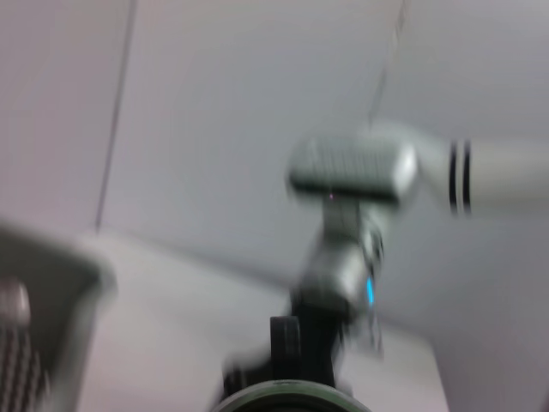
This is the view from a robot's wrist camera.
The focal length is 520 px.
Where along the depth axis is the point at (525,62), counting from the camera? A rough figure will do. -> The depth is 77 cm.
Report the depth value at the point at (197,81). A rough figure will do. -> Around 81 cm.
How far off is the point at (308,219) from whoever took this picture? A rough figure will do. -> About 86 cm from the camera.
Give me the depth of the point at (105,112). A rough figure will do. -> It's roughly 80 cm from the lens.
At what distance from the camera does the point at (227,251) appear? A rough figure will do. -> Estimated at 88 cm.
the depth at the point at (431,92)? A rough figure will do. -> Approximately 79 cm.
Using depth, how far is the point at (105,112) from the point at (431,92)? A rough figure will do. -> Looks like 49 cm.
